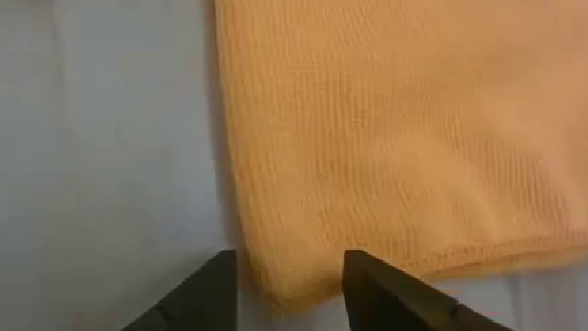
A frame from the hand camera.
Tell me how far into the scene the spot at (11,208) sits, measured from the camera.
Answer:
9.5 cm
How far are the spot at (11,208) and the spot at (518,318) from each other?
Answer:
15.4 cm
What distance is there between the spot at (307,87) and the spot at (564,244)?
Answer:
10.6 cm
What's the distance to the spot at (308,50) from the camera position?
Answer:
13.1 cm
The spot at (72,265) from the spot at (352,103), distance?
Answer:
8.8 cm
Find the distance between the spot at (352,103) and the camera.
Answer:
13.4 cm
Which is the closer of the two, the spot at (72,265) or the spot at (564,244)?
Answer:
the spot at (72,265)
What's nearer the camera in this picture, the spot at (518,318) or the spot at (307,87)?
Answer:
the spot at (307,87)
